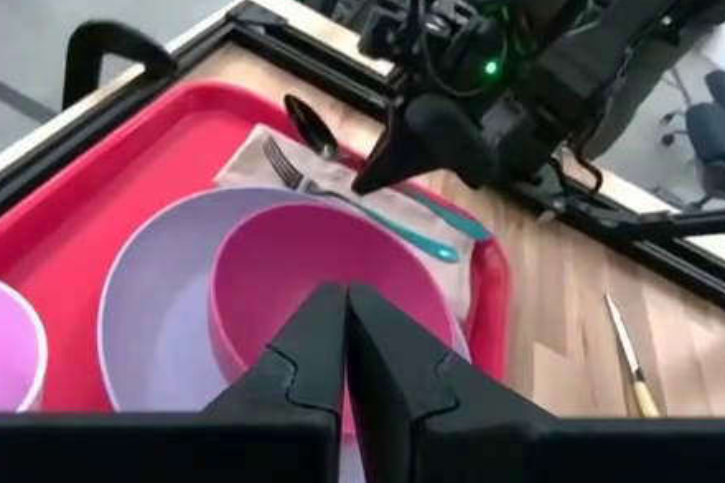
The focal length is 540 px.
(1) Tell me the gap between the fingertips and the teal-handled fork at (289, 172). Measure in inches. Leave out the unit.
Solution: 15.2
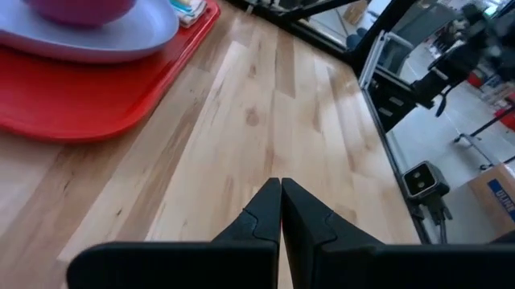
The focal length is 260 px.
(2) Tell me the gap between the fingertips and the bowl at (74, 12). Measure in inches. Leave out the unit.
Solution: 11.1
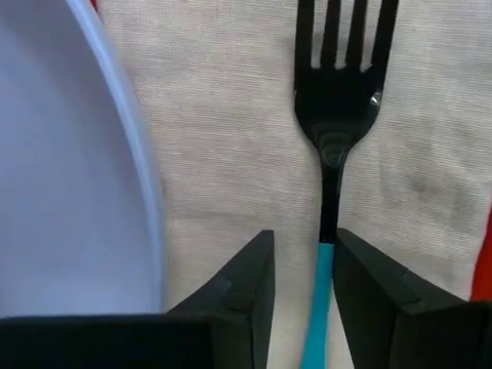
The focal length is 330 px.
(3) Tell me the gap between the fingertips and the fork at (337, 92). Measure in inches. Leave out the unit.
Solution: 1.9
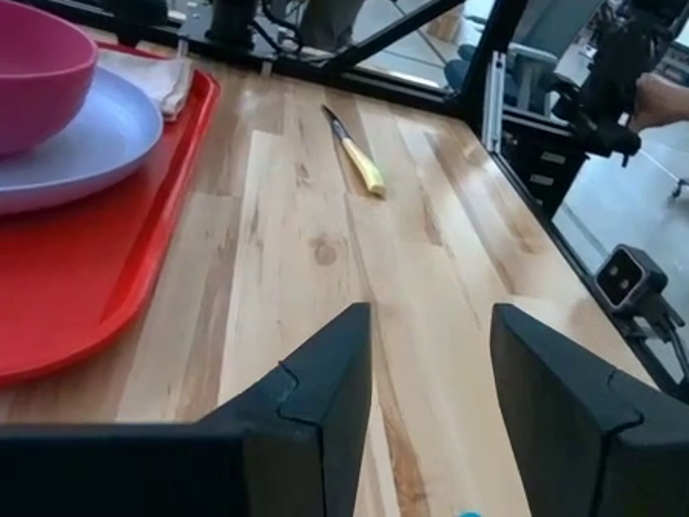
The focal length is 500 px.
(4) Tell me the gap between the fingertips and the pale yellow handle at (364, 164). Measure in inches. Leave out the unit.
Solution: 16.5
